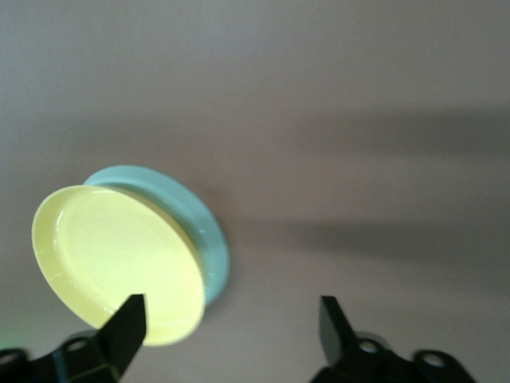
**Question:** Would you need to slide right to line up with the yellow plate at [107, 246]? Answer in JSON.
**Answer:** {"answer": false}

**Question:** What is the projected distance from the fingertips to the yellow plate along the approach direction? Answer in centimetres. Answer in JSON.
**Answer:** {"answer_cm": 15.8}

